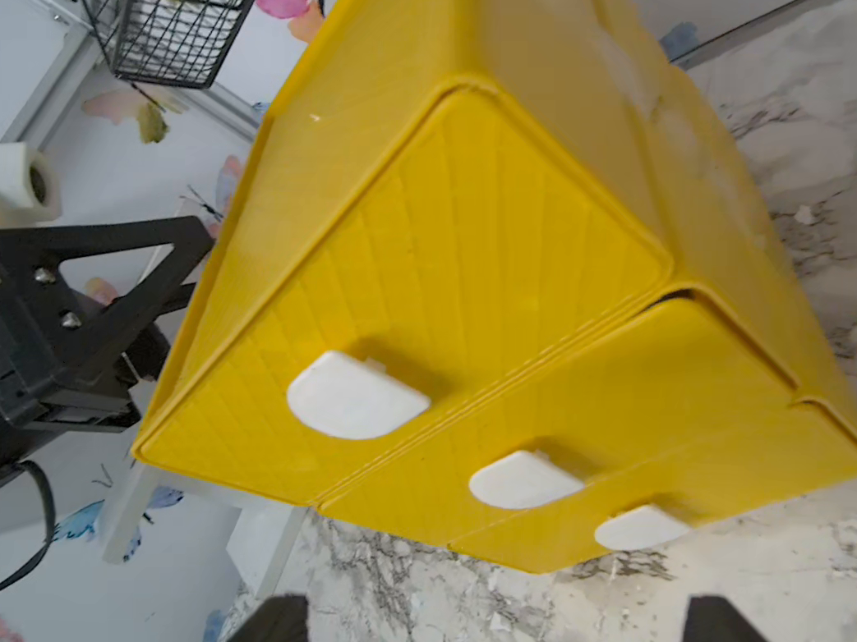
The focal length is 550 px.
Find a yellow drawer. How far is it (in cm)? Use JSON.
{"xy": [664, 414], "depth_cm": 18.0}
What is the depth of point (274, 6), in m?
0.565
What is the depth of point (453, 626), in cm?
35.9
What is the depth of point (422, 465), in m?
0.208
